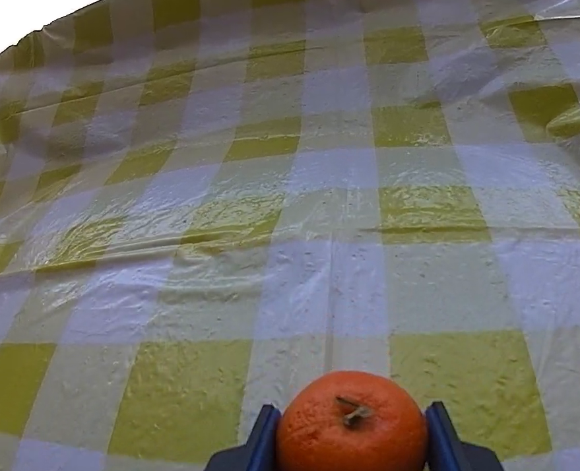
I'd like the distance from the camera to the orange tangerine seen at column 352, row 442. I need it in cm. 8.9 centimeters
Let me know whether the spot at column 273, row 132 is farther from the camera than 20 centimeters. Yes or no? Yes
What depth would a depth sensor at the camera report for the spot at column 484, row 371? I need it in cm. 13.4 centimeters
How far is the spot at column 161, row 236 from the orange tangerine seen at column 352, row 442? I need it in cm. 18.8 centimeters
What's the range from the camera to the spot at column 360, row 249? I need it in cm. 19.9 centimeters
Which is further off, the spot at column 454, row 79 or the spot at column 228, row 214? The spot at column 454, row 79
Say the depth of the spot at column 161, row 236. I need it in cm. 24.4 centimeters
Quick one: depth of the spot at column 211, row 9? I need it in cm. 40.2 centimeters
